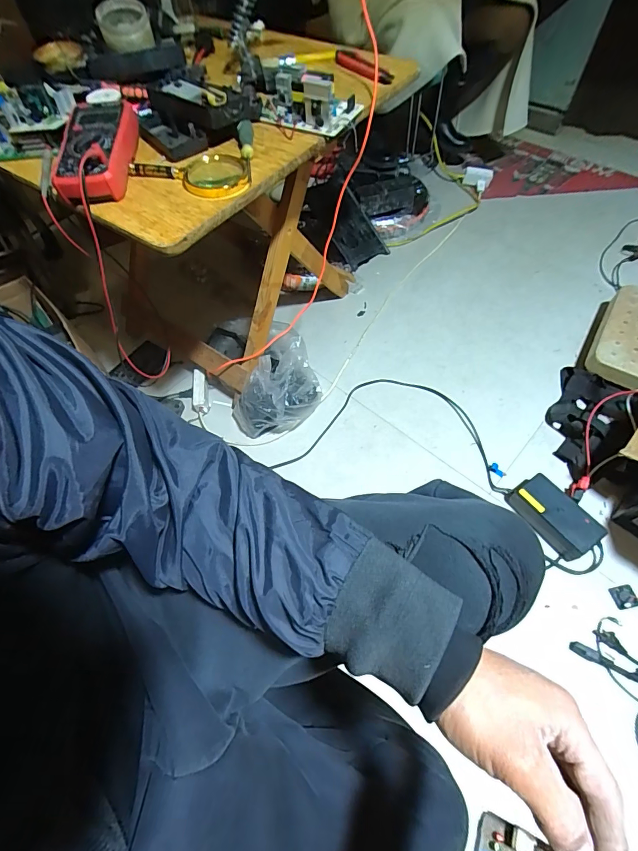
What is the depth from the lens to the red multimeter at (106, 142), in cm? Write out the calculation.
Edges: (95, 104), (95, 202)
True size across the view ≈ 14.1 cm
Apparent size = 202 − 104 = 98 px
Focal length ≈ 390 px
Depth = focal length × true size ÷ apparent size = 390 × 14.1 ÷ 98 = 56.1 cm
